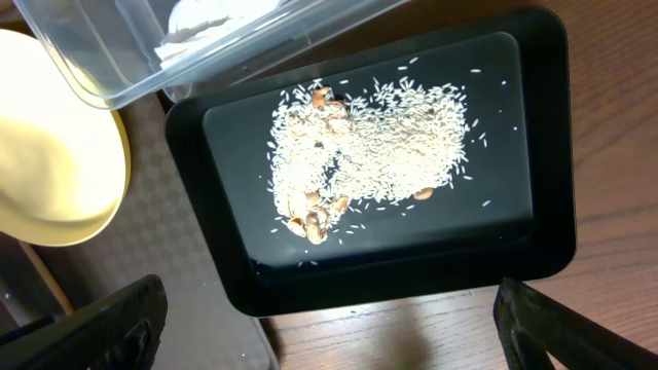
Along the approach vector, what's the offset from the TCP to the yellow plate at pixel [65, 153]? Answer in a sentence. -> It's 21.1 centimeters.
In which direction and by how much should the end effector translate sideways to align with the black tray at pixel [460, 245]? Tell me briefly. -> Approximately 11.4 centimeters right.
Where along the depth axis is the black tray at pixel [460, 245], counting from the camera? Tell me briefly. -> Looks like 28.6 centimeters.
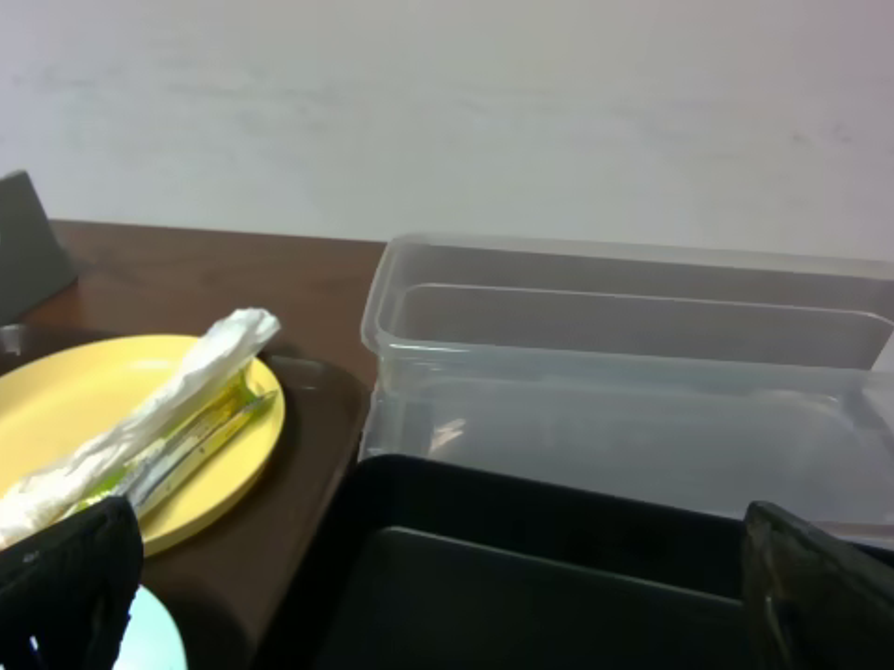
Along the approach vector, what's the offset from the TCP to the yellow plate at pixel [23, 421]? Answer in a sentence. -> It's 22.9 centimeters.
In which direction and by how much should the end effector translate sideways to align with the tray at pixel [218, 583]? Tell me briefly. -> Approximately 9.7 centimeters left.
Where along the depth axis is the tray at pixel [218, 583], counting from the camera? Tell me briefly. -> Looks like 27.4 centimeters.
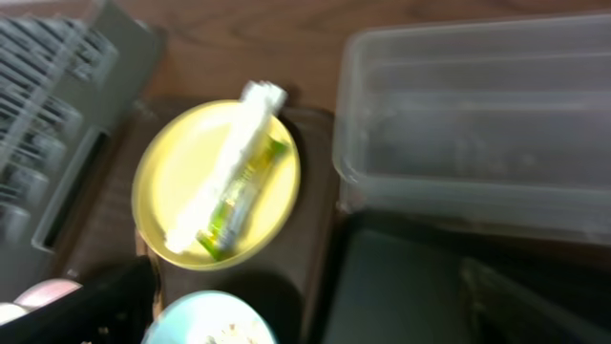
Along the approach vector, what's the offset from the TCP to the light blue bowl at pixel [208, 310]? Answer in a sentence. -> It's 12.5 centimeters.
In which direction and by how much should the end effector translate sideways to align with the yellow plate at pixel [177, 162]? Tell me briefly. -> Approximately 15.0 centimeters left.
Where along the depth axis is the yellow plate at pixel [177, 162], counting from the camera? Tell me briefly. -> Looks like 36.5 centimeters.
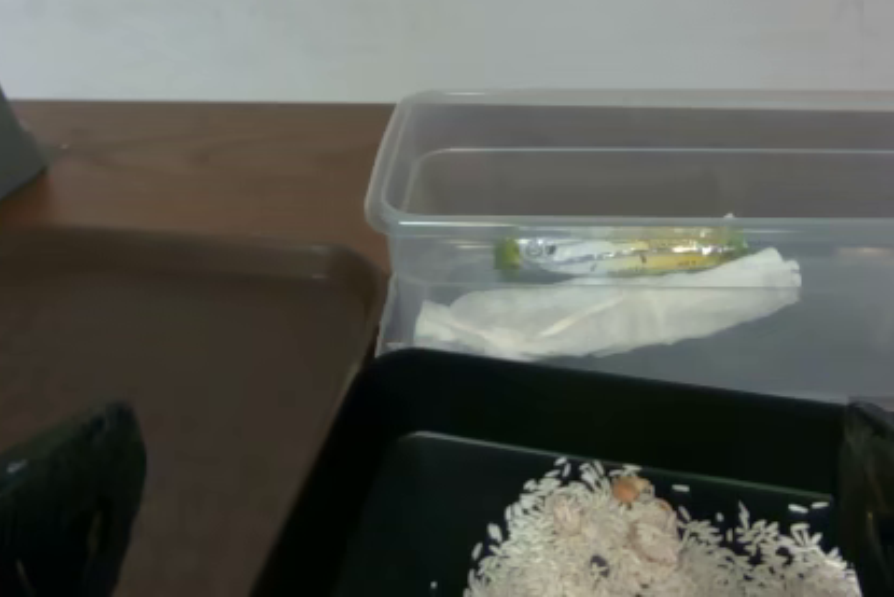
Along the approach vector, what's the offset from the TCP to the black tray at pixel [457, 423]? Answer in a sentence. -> It's 16.3 centimeters.
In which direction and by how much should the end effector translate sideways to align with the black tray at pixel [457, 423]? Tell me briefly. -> Approximately 1.0 centimeters left.
